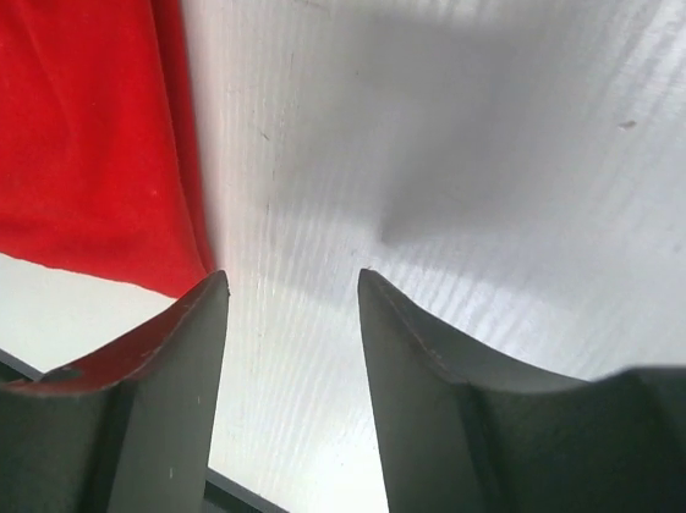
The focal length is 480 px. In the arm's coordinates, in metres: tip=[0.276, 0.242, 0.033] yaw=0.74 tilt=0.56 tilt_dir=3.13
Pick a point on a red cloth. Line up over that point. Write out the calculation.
Red cloth: pixel (51, 155)
Going straight down, the gripper lands at: (323, 239)
Error right in the picture ~ -0.104 m
Error up in the picture ~ 0.021 m
Picture right, in the arm's axes = (cos(yaw), sin(yaw)) = (cos(0.74), sin(0.74)) = (0.738, 0.674)
Picture up, in the arm's axes = (-sin(yaw), cos(yaw)) = (-0.674, 0.738)
Move = error right * picture right + error up * picture up = -0.104 * (0.738, 0.674) + 0.021 * (-0.674, 0.738) = (-0.091, -0.055) m
New position = tip + move = (0.276, 0.242) + (-0.091, -0.055) = (0.185, 0.187) m
Length of the move = sqrt((-0.091)**2 + (-0.055)**2) = 0.106 m
Lined up to begin with (within 0.02 m)? 0.106 >= 0.02, so no
